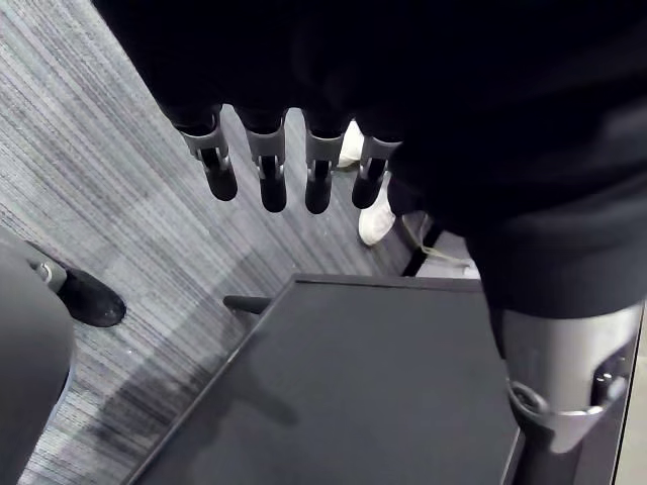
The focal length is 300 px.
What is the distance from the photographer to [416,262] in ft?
3.274

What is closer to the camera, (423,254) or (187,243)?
(187,243)

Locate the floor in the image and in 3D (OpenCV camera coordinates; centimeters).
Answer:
[102,203], at (-38.8, -8.2, 51.2)

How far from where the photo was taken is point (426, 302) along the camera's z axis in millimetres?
283

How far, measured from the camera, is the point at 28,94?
44.8 centimetres

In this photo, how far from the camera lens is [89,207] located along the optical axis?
502 millimetres

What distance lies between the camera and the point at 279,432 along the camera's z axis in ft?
0.875

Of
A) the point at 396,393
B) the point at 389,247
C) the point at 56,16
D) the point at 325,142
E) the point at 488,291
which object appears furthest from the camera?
the point at 389,247

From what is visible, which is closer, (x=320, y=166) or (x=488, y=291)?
(x=488, y=291)

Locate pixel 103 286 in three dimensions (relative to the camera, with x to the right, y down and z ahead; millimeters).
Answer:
(-379, 58, 503)

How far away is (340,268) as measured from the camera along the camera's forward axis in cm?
83.5

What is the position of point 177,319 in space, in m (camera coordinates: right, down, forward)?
(-0.300, 0.133, 0.591)

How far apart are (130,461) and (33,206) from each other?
1.538 feet

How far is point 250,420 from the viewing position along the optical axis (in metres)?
0.297

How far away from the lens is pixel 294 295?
43.1cm

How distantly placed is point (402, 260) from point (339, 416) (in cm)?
79.6

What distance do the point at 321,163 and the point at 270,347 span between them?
0.285 meters

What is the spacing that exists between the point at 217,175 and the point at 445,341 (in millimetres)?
207
